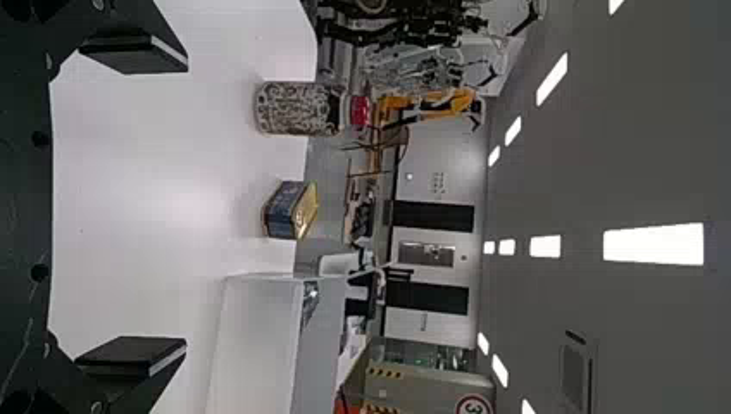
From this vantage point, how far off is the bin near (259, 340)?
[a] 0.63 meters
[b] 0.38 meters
[b]
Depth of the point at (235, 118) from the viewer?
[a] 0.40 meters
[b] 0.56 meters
[a]
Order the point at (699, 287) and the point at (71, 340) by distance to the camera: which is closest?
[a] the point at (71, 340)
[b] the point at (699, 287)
[a]
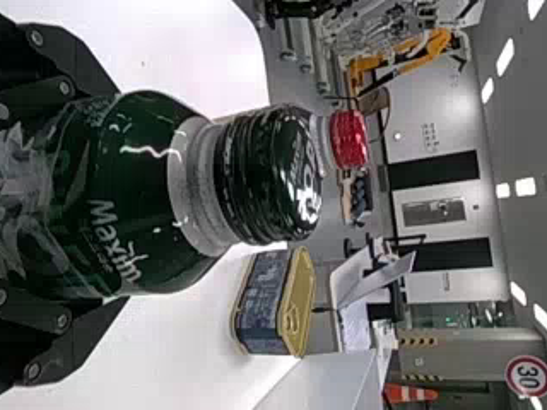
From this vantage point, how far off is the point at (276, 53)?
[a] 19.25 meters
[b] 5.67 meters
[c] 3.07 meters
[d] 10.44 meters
[c]
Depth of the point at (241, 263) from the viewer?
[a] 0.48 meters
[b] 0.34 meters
[b]
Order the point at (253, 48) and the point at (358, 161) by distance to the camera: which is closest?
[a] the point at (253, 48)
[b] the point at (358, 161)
[b]
